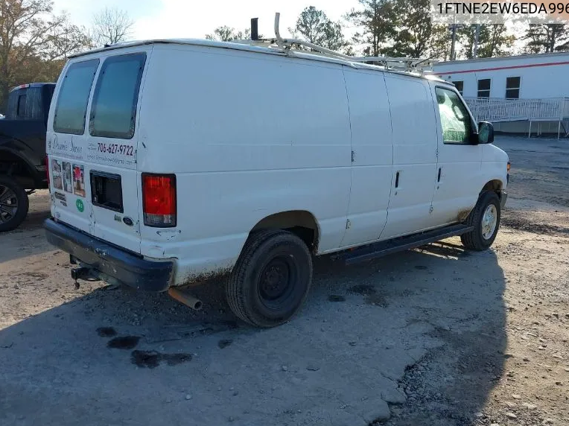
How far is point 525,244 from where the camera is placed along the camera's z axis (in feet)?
23.6

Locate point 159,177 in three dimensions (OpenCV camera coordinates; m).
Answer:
(-0.84, -0.24, 3.39)

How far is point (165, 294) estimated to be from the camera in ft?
16.1

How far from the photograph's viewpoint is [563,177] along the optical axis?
13901 millimetres

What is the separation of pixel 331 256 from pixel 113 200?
2164mm

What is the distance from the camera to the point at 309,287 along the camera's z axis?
455 cm

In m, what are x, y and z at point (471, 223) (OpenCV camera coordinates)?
(2.46, 0.14, 6.54)

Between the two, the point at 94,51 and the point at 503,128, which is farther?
the point at 503,128

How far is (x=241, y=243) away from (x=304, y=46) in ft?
6.07

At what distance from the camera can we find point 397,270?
19.5ft

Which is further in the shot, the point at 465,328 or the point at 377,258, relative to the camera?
the point at 377,258

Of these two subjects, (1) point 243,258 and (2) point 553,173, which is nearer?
(1) point 243,258

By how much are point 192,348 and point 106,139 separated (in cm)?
173

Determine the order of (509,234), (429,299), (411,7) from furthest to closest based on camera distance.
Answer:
1. (411,7)
2. (509,234)
3. (429,299)

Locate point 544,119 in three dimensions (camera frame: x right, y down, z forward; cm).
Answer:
(1381, -497, 2661)

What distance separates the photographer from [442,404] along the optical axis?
3237mm

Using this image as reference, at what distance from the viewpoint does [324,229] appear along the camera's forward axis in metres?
4.54

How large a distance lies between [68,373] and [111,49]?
244cm

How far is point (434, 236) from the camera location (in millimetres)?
5883

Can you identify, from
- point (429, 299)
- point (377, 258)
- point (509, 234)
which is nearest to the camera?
point (429, 299)

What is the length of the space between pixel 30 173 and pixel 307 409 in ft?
20.0

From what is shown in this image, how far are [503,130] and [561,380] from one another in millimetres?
29011

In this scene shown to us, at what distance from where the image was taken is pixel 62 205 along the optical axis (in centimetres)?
455
